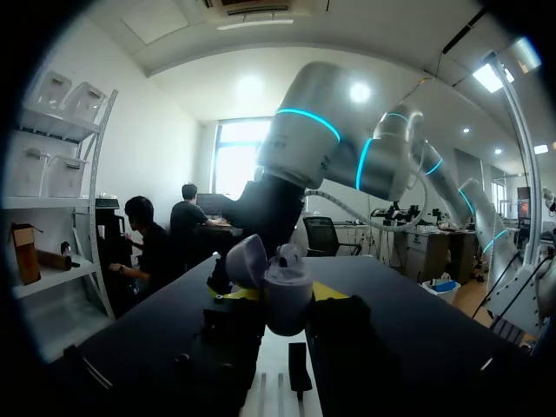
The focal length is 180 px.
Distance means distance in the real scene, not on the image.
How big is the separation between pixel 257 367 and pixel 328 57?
2.408 meters

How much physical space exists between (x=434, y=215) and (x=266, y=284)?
9.564 feet

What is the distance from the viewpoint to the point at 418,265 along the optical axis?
1476 mm

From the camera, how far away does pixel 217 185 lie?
3116 mm

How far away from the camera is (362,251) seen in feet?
8.257

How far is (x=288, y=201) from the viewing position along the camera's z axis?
0.225 m

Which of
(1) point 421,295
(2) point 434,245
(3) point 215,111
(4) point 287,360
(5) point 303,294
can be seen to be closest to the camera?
(5) point 303,294

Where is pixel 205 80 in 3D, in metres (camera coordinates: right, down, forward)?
(-1.072, -1.756, 1.780)

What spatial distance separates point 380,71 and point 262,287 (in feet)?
8.457

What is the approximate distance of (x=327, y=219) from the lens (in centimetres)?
207.7

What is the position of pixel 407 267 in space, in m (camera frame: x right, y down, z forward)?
(1.386, 0.626, 1.705)

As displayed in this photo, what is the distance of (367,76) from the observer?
167.4cm

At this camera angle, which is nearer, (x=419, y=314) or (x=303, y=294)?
(x=303, y=294)

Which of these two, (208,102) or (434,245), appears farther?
(208,102)

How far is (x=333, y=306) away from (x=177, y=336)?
0.888ft

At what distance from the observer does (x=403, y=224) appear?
176.6 centimetres

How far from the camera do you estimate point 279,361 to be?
0.175 m

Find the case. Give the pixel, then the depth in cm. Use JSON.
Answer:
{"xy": [287, 294], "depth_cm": 8.2}
